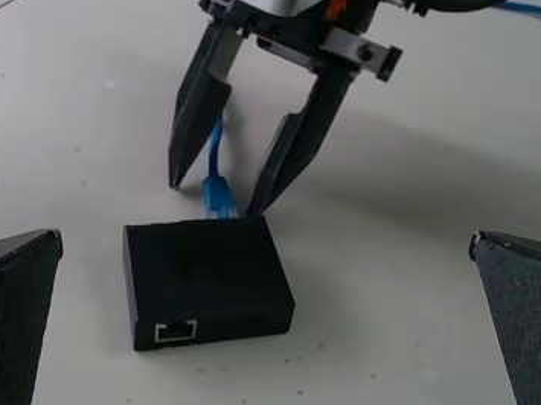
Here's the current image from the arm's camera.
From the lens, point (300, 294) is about 0.228 m away.
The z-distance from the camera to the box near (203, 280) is 0.207 m.
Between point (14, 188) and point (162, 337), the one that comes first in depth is point (162, 337).
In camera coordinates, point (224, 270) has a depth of 0.212 m.
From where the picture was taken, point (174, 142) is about 0.253 m away.
